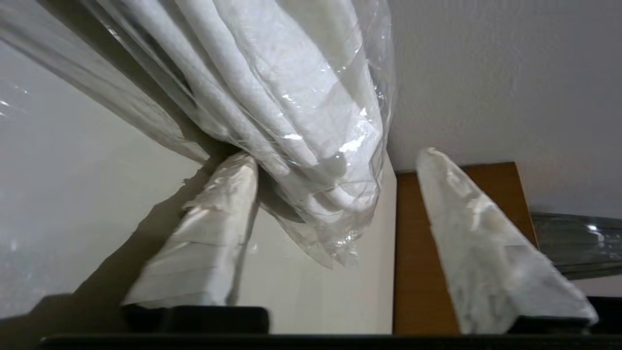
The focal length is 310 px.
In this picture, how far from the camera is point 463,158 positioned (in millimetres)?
455

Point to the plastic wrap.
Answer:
(311, 145)
